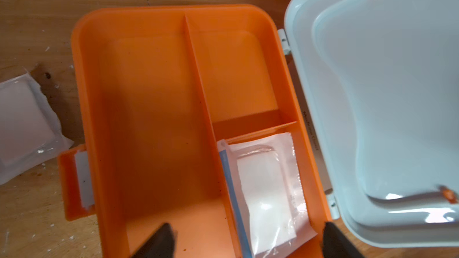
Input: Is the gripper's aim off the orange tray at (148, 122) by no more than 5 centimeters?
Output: no
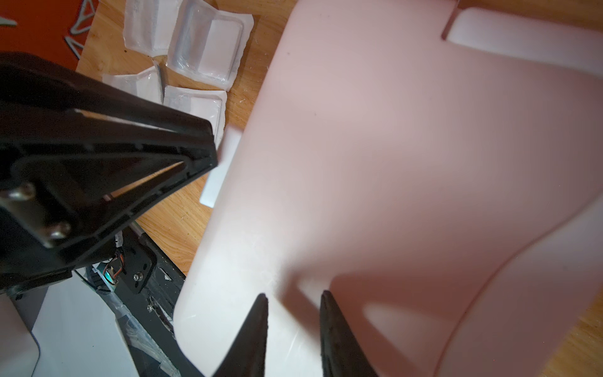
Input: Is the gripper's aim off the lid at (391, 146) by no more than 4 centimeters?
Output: no
